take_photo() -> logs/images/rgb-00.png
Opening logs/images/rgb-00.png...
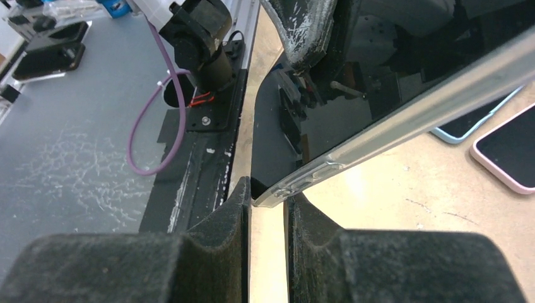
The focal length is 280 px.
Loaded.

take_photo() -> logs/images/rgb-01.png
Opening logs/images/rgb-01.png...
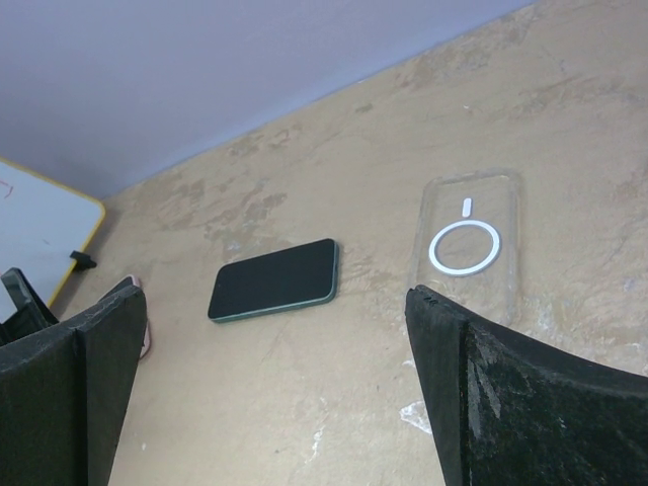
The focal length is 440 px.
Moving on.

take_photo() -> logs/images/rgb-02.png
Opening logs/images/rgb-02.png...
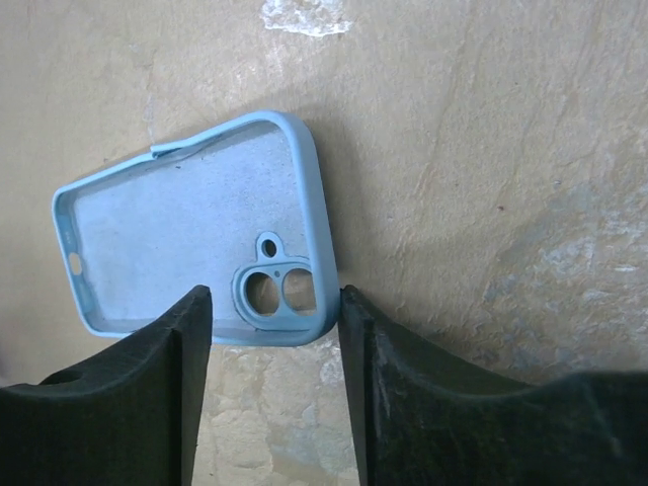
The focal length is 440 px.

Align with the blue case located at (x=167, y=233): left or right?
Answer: Left.
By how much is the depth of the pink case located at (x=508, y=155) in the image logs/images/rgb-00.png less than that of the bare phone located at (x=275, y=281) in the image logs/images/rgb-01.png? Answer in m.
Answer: 0.141 m.
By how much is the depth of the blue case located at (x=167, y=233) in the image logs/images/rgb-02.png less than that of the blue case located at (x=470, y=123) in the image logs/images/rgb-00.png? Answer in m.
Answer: 0.141 m.
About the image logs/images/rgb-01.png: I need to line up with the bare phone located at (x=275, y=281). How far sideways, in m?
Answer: 0.003 m left.
